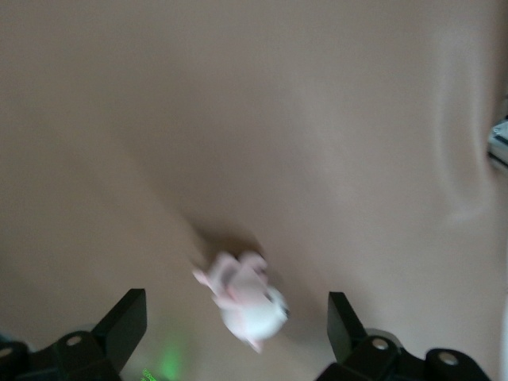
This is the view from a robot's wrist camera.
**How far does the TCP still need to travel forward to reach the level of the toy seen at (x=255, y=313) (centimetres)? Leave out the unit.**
37.2

